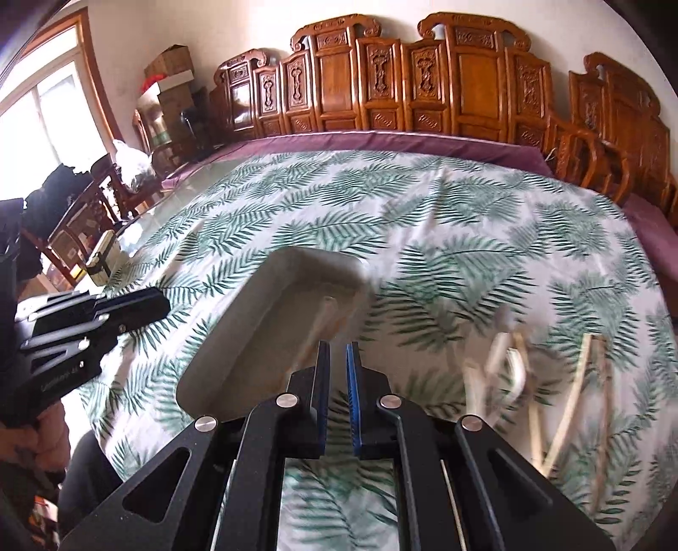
From this vantage point, how far off is the surface at (498,399) in centimeters?
Answer:
18.9
Please report how much more distance separates the camera from the surface at (178,416) than from the surface at (307,415). Give it in centimeters.
Answer:
14.8
Estimate the real-world distance between the surface at (207,352) and the surface at (178,416). Give it in centimeters.
Answer:
9.5
distance from camera to the surface at (448,134) in centimeters?
Answer:
97.6
Depth to the surface at (202,410), please. Give it in centimeters.
Answer:
20.8
